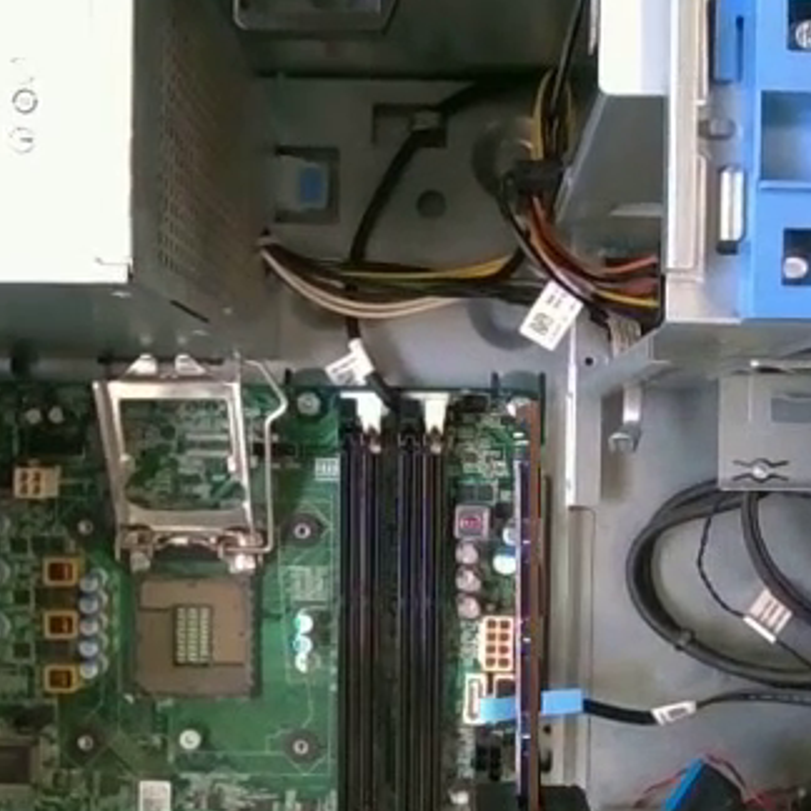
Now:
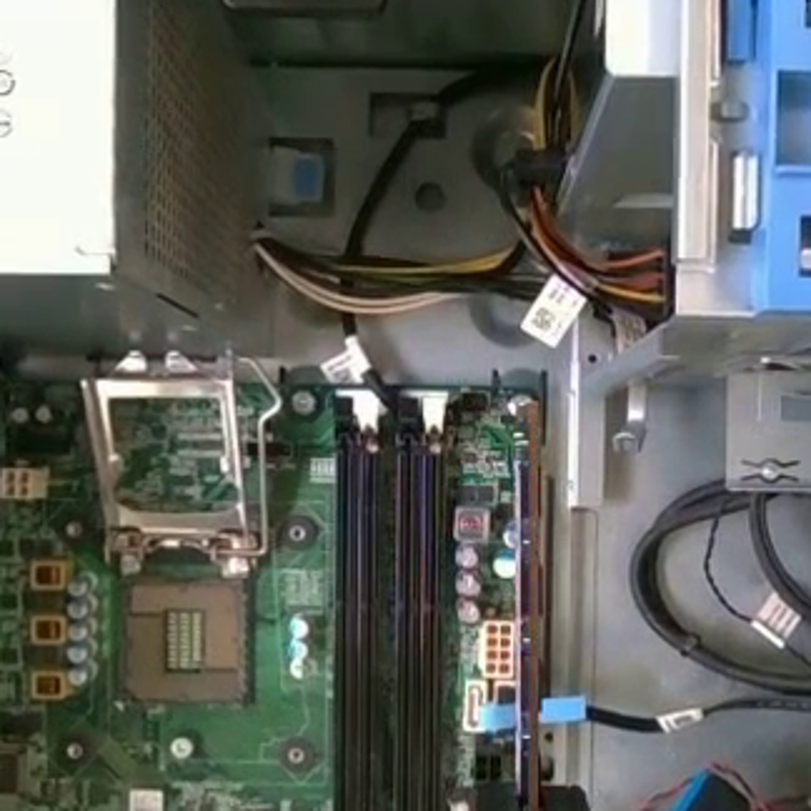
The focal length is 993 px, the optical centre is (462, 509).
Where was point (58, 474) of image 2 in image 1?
[70, 473]
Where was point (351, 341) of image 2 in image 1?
[355, 344]
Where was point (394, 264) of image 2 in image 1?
[396, 269]
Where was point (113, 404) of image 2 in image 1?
[124, 405]
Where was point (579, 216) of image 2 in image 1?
[576, 224]
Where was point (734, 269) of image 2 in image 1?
[722, 278]
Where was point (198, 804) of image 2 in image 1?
[206, 795]
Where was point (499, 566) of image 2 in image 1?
[499, 563]
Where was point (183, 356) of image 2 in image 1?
[192, 359]
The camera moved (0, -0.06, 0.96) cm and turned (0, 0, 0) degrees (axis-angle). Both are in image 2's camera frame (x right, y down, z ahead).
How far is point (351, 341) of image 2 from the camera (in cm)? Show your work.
Match in image 1: (355, 344)
Lens distortion: small
Without the rotation = (355, 344) rotated by (0, 0, 0) degrees = (355, 344)
Shift in x = 355 - 351 = 4 px, too small to triangulate
Estimated depth: about 32.7 cm
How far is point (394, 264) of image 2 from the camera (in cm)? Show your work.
Match in image 1: (396, 269)
Lens distortion: small
Without the rotation = (396, 269) rotated by (0, 0, 0) degrees = (396, 269)
Shift in y = 269 - 264 = 5 px, too small to triangulate
Estimated depth: about 32.6 cm
